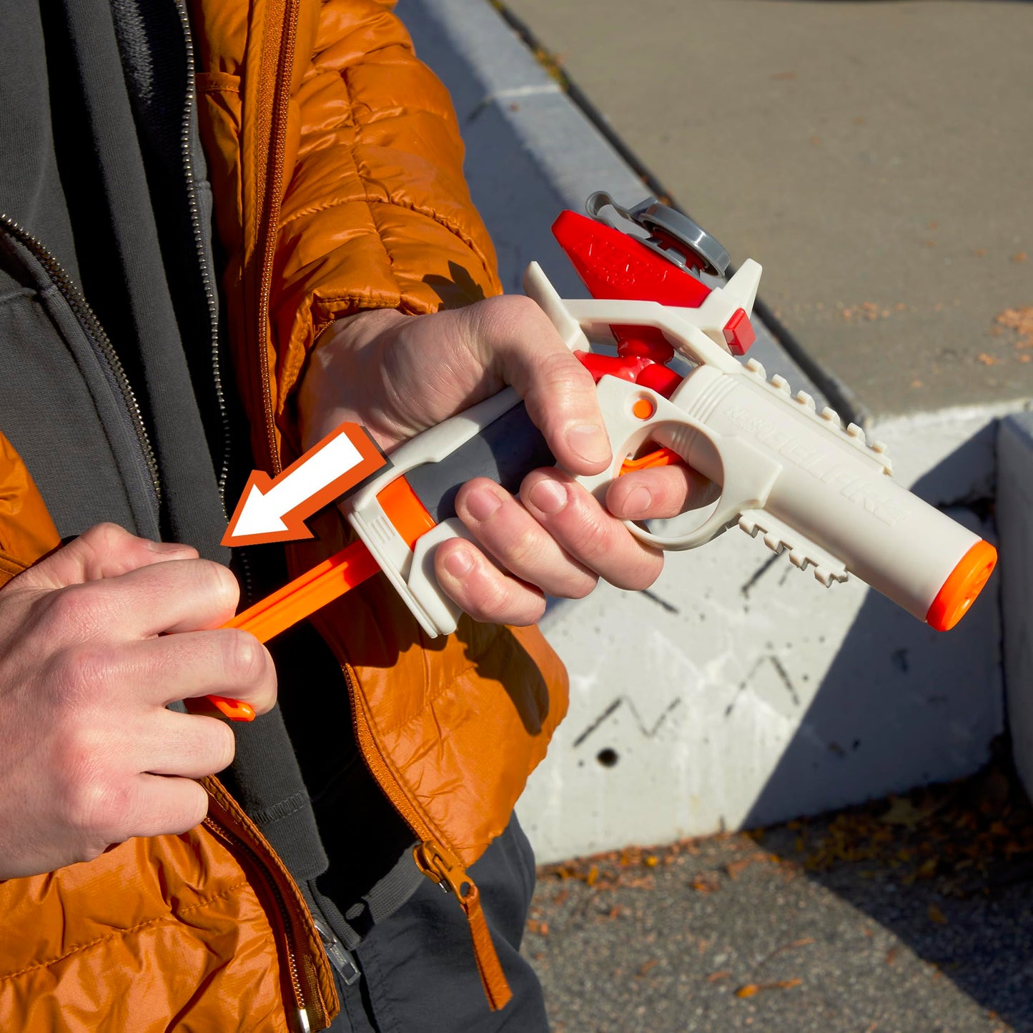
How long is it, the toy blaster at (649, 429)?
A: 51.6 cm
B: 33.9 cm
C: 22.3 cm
C
